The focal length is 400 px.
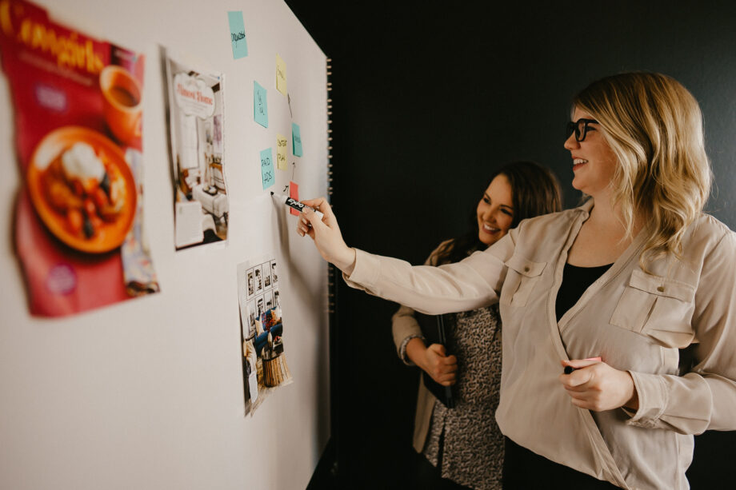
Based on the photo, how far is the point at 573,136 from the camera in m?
1.07

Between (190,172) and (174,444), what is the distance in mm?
457

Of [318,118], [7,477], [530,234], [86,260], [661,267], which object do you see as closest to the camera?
[7,477]

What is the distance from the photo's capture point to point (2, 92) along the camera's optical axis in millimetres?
380

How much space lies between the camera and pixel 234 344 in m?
0.88

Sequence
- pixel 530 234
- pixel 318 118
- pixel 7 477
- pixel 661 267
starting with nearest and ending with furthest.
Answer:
pixel 7 477 < pixel 661 267 < pixel 530 234 < pixel 318 118

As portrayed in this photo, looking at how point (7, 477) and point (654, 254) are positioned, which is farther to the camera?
point (654, 254)

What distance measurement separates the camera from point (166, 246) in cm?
63

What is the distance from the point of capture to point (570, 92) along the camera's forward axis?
171 cm

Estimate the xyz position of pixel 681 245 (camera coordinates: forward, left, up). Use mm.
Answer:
(921, -722, -2)

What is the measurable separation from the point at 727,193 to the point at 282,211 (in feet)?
5.87

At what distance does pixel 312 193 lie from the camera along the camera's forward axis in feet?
4.92

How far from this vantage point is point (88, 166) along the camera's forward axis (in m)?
0.48

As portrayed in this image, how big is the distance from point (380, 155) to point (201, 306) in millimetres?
1278

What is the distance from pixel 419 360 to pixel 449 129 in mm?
1024

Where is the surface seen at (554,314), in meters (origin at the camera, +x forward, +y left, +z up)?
(1.01, -0.47, -0.18)

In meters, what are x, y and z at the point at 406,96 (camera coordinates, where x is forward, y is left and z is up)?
(1.80, -0.17, 0.67)

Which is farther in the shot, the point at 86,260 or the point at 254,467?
the point at 254,467

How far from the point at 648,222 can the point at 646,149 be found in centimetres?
18

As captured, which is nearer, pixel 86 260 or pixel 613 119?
pixel 86 260

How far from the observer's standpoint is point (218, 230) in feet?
2.59

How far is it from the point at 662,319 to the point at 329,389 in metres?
1.39

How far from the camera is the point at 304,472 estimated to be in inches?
57.1
